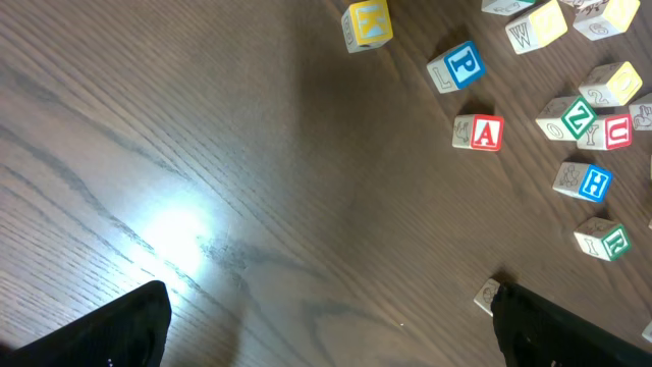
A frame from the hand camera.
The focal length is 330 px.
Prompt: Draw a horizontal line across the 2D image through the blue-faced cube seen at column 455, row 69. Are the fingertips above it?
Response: No.

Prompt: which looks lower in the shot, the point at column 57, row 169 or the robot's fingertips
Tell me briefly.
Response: In the shot, the robot's fingertips appear lower than the point at column 57, row 169.

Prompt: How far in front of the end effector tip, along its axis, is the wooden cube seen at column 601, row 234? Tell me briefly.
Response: Something like 0.203m.

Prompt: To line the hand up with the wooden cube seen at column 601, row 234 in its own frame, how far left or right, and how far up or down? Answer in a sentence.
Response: In the gripper frame, pointing the fingers straight at the wooden cube seen at column 601, row 234 calls for a shift of 0.275m to the right and 0.118m down.

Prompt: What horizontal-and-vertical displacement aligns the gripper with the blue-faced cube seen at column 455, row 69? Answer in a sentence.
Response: The offset is 0.105m to the right and 0.038m up.

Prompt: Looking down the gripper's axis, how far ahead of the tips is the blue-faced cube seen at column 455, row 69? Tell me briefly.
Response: Approx. 0.214m.

